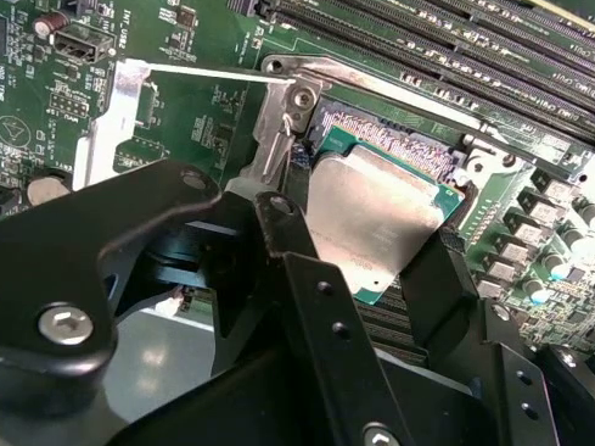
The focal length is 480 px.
how far away is the spot at <392, 74> from the camera in this shot
Report lengths in cm.
approximately 17 centimetres
The spot at <329, 266> closer than the cpu at <370, 212>? Answer yes or no.
yes
How far does the spot at <73, 132> sit from the cpu at <370, 212> in cm?
approximately 12 centimetres
Estimate, in the real 3D scene, the distance from the spot at <79, 33> to the spot at <392, 74>. Report lengths in cm.
approximately 10 centimetres
Camera distance of the spot at <357, 341> in cm?
approximately 8 centimetres
How far is the spot at <318, 48> to the spot at <436, 204> in cm?
approximately 7 centimetres
